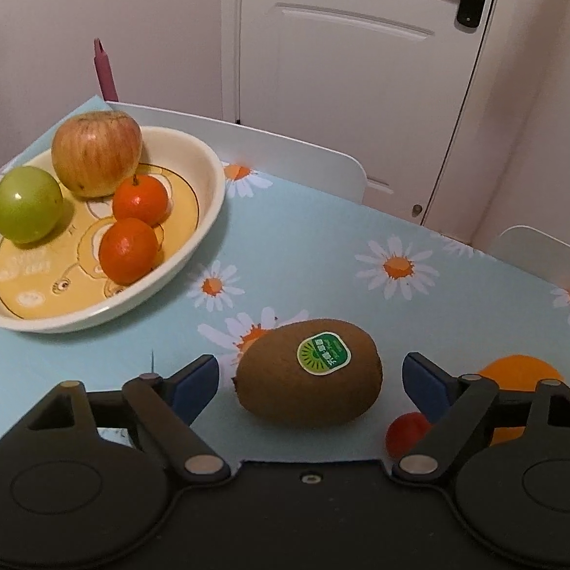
Operator: Any idea how far the brown kiwi at 273,385 is from the green apple at 27,203 in mm?
Robot: 198 mm
Operator: Would a ruler show the brown kiwi at 273,385 as wider than 40 mm? Yes or no?
Robot: yes
Operator: Which sits closer to the camera, the green apple at 27,203 or the brown kiwi at 273,385, in this frame?
Robot: the brown kiwi
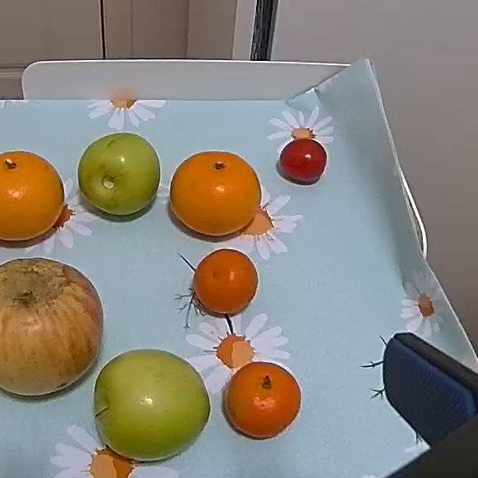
Operator: Would a ruler show the green apple at 150,402 as wider than 80 mm? Yes or no?
Robot: no
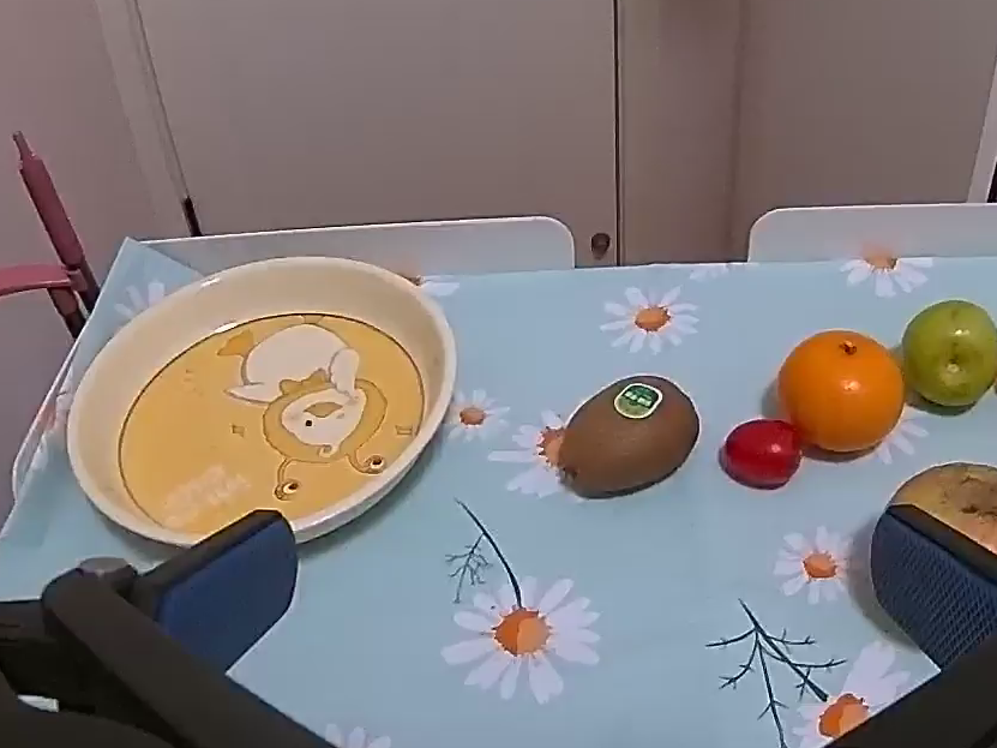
Operator: Would a ruler show the kiwi at 637,428 as wider than 100 mm? Yes or no?
Robot: no
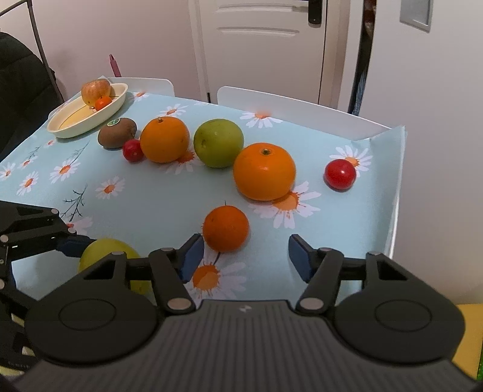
Operator: Would a ruler show the orange at 264,169 as wider than 45 mm? Yes or no?
Robot: yes
